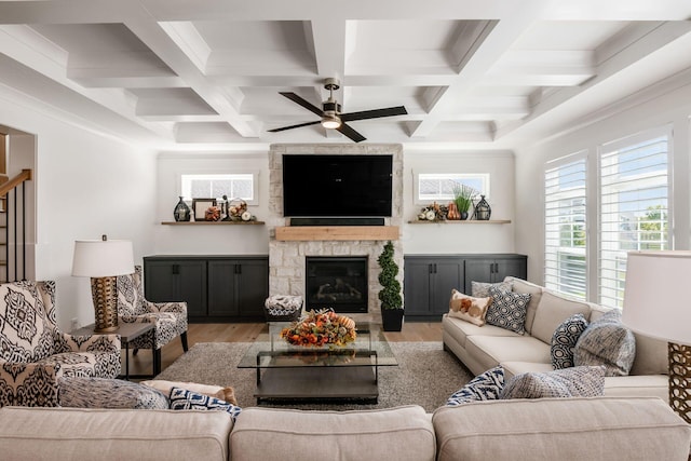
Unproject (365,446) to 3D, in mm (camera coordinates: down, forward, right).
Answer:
(594, 1064, 55)

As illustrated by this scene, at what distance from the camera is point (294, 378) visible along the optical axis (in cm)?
308

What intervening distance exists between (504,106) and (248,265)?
392cm

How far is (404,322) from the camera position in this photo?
561 cm

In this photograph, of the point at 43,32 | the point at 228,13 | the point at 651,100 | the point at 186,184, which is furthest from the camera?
the point at 186,184

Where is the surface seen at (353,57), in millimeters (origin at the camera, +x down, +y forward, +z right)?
(-1347, 3016, 63)

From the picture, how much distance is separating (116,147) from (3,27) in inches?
99.1

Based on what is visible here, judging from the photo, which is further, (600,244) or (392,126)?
(392,126)

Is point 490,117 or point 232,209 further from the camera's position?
point 232,209

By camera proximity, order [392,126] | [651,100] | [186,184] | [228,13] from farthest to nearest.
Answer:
1. [186,184]
2. [392,126]
3. [651,100]
4. [228,13]

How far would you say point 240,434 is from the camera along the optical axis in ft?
3.58

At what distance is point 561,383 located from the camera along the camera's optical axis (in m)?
1.41

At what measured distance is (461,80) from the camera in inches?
125

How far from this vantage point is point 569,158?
4.57m

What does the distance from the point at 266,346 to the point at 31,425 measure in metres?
2.21

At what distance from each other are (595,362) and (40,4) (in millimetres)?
3618

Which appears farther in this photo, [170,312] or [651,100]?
[170,312]

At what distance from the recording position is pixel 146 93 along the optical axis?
13.3 ft

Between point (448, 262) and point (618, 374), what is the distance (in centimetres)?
349

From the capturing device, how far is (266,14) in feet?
7.09

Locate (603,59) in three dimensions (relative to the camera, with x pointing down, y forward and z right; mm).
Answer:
(-1334, 3023, 2014)

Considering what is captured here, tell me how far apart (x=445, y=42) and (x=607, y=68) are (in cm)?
129

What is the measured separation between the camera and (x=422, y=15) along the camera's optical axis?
2205 millimetres
